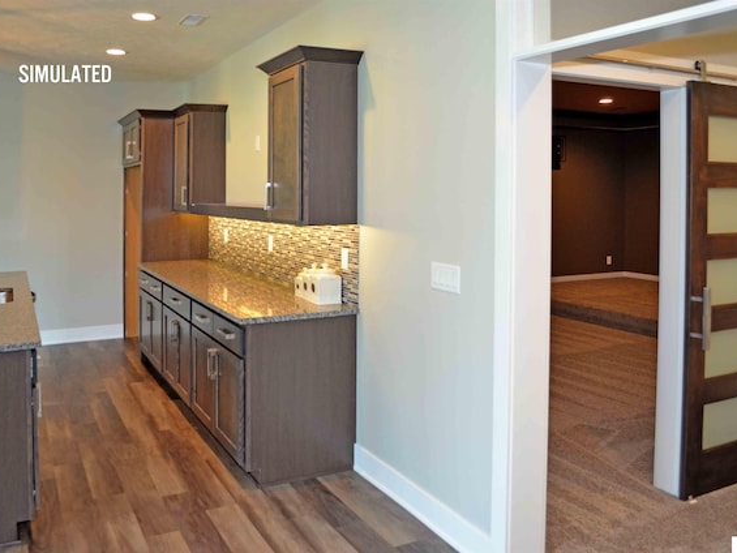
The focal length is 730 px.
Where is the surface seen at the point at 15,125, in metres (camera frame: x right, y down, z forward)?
(-3.34, -1.42, 6.98)

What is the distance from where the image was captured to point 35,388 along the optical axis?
10.5 feet

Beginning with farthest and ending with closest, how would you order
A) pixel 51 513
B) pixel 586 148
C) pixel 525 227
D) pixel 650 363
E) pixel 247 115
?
pixel 586 148 > pixel 650 363 > pixel 247 115 > pixel 51 513 > pixel 525 227

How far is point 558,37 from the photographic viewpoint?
280 cm

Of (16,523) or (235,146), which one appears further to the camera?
(235,146)

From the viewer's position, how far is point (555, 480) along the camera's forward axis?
3.89 m

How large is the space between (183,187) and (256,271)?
1.30 metres

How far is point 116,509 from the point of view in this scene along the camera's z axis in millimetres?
3493

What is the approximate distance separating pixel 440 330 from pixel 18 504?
193cm

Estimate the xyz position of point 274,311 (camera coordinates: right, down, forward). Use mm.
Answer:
(-491, 181, 3846)

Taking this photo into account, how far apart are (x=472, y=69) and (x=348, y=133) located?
3.36 feet

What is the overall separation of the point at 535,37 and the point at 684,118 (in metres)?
1.17

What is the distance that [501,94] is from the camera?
9.05 feet

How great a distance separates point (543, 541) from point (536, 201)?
1.38m

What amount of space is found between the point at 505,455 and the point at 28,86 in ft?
20.0

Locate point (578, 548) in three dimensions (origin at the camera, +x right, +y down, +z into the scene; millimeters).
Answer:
(901, 1166, 3140)

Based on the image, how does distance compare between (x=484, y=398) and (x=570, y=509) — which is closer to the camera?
(x=484, y=398)

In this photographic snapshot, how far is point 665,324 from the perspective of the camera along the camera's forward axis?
11.8 ft

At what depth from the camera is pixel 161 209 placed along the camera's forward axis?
6.48 m

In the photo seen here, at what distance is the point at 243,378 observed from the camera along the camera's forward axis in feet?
12.2

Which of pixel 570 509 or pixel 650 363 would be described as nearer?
pixel 570 509

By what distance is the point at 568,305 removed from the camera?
934 centimetres

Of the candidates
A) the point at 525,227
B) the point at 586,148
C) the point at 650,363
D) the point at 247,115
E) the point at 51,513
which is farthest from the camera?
the point at 586,148
